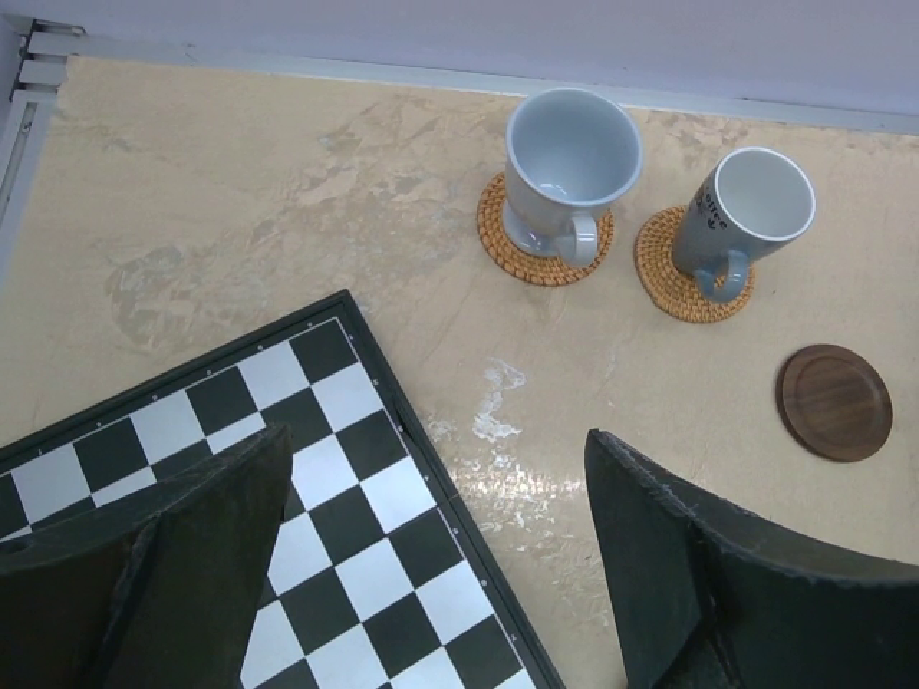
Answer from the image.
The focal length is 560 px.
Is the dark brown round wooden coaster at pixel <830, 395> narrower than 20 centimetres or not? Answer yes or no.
yes
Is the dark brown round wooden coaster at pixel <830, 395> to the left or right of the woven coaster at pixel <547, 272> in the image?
right
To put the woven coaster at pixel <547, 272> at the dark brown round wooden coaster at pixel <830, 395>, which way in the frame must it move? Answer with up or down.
down
